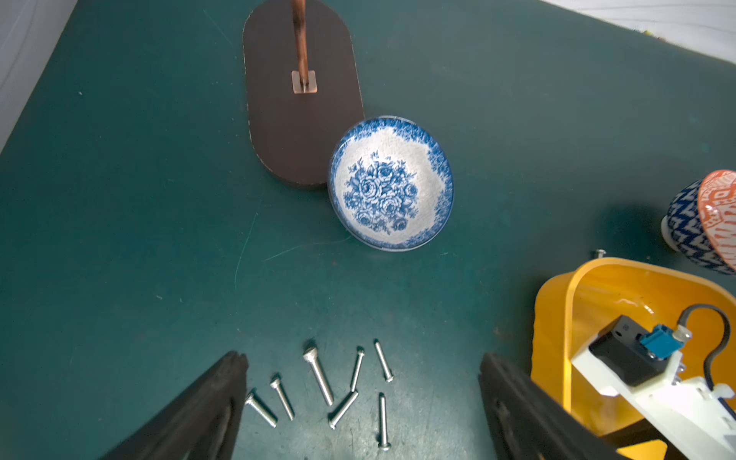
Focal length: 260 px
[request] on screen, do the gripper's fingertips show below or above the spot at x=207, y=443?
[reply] The gripper's fingertips appear above the spot at x=207, y=443 in the photo.
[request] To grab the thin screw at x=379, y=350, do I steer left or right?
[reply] Right, judging by the image.
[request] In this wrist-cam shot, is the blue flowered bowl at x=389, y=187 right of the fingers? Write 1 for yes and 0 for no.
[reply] 1
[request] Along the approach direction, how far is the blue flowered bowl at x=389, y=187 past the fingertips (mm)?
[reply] 198 millimetres along the approach axis.
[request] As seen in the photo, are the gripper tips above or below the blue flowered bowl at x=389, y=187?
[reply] The gripper tips appear below the blue flowered bowl at x=389, y=187 in the photo.
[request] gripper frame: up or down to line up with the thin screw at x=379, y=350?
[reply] Shift down.
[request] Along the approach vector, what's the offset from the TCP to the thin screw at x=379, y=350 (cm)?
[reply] 10.5 centimetres or so.
